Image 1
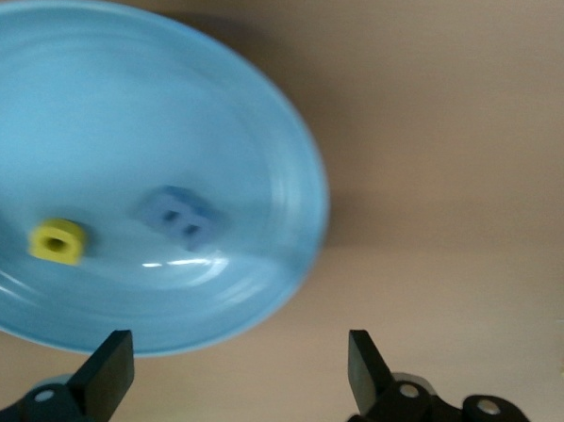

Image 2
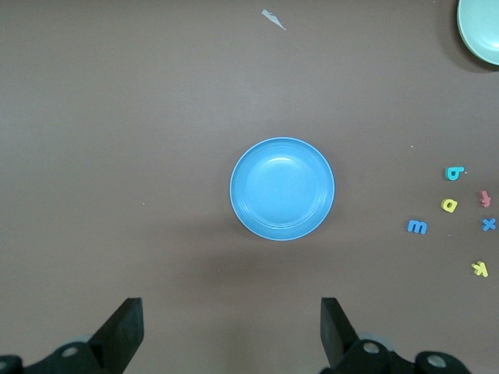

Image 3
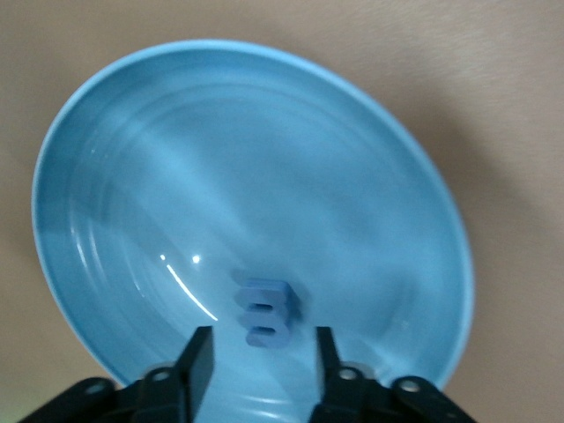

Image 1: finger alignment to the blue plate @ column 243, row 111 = 0.1 cm to the right and 10.1 cm up
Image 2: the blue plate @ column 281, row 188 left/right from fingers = 6.8 cm to the right
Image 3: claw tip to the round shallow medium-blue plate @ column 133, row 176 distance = 10.1 cm
